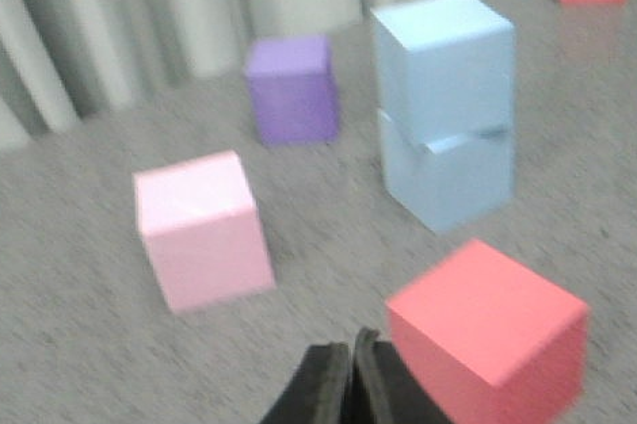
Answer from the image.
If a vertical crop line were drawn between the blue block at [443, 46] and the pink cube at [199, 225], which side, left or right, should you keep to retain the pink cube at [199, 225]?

left

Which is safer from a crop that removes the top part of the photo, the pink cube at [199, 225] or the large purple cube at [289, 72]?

the pink cube

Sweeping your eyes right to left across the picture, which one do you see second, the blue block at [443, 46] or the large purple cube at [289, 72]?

the large purple cube

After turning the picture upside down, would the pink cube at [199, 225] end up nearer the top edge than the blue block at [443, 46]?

yes

